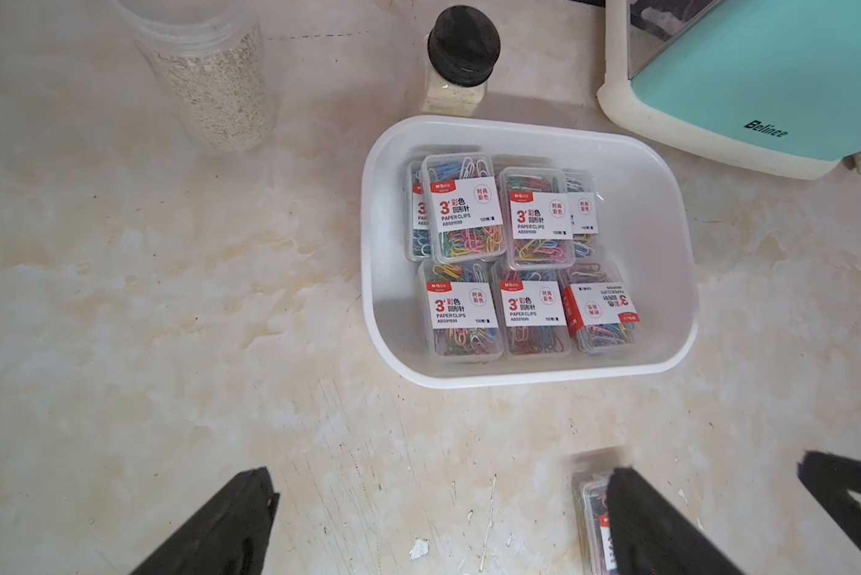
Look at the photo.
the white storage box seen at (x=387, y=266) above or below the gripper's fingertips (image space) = above
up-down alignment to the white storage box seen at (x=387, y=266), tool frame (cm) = 4.8 down
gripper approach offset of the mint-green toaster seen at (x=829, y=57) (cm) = 25.4
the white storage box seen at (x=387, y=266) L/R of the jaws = left
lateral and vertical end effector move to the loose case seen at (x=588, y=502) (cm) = 11.3 right, then 18.5 down
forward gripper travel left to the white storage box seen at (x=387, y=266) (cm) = 20.7
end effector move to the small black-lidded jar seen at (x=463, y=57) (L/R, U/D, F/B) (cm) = 2.0 right, then 8.2 up, then 19.8 forward
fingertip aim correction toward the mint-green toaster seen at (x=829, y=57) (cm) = 28.1 right, then 8.1 up
